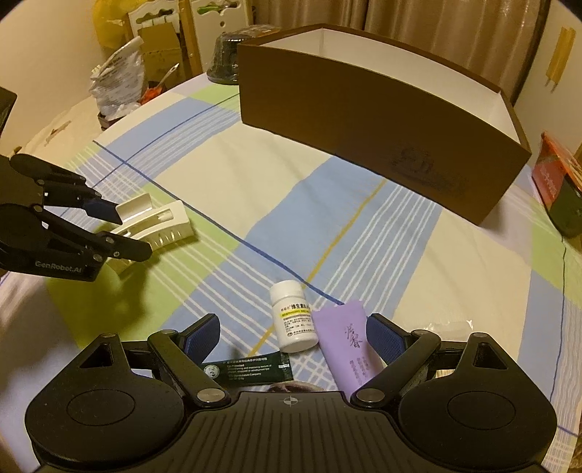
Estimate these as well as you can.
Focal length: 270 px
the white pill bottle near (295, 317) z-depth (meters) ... 0.170
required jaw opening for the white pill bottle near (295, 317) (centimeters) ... 2.6
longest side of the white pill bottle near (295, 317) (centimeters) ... 5.0
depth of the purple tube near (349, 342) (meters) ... 0.174
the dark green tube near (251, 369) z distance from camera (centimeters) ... 16.4
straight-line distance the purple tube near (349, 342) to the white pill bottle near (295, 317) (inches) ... 1.7
